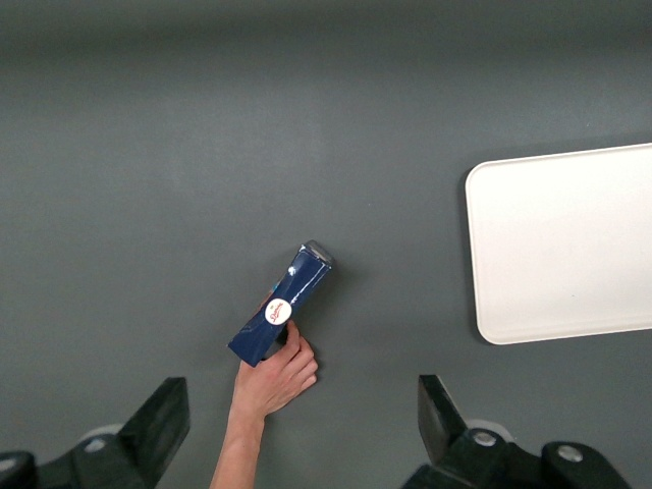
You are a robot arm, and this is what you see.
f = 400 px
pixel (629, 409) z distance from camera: 56.8 cm
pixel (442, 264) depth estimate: 54.6 cm
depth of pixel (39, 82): 52.3 cm
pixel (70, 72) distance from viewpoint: 52.0 cm
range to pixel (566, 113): 51.6 cm
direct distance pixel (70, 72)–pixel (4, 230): 23.5 cm
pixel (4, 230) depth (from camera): 54.4 cm
